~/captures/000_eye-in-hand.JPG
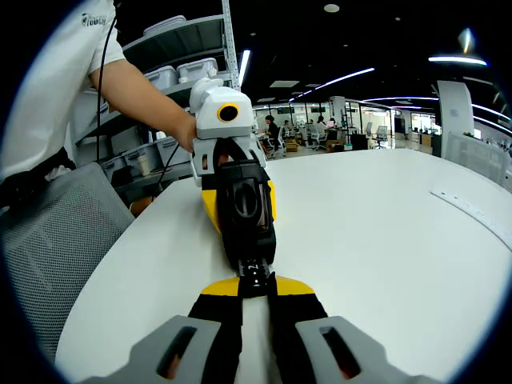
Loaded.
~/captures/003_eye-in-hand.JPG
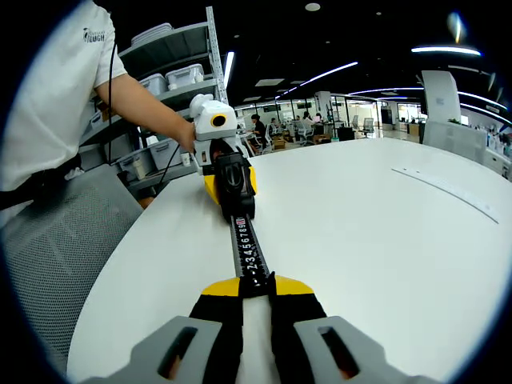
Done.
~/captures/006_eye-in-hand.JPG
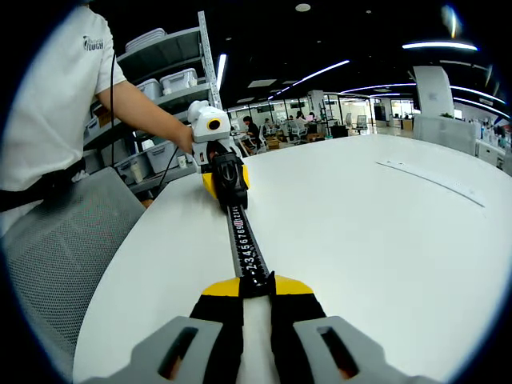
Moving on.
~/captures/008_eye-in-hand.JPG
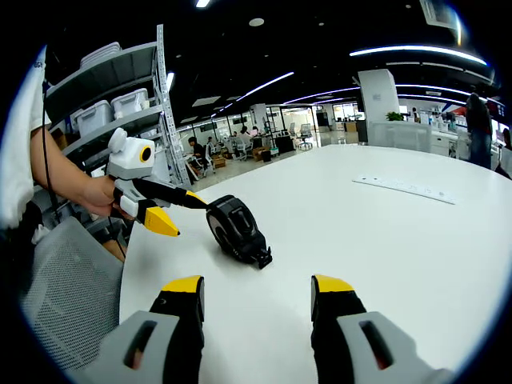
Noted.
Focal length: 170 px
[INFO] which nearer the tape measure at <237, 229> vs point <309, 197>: tape measure at <237, 229>
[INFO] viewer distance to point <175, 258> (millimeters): 258
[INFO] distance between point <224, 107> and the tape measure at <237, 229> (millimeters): 5829
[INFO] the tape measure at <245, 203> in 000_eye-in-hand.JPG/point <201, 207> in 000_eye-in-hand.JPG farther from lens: point <201, 207> in 000_eye-in-hand.JPG
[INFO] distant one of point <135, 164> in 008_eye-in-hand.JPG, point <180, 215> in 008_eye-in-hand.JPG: point <180, 215> in 008_eye-in-hand.JPG
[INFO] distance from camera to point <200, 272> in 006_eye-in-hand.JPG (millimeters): 150
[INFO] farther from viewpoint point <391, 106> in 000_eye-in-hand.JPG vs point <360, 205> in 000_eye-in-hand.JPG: point <391, 106> in 000_eye-in-hand.JPG
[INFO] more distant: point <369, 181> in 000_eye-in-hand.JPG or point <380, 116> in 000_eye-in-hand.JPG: point <380, 116> in 000_eye-in-hand.JPG
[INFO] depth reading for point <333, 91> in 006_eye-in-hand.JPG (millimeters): 4796
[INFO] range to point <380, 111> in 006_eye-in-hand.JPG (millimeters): 4402
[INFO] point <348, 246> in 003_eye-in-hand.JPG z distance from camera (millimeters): 140
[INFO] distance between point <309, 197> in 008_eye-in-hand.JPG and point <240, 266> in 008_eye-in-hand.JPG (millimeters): 226
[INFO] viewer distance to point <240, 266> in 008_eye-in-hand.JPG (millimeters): 219
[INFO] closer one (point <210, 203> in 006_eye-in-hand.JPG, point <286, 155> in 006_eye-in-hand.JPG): point <210, 203> in 006_eye-in-hand.JPG
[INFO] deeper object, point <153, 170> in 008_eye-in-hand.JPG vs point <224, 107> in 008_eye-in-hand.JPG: point <224, 107> in 008_eye-in-hand.JPG
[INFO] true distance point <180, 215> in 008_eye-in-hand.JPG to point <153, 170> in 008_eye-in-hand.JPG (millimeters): 824
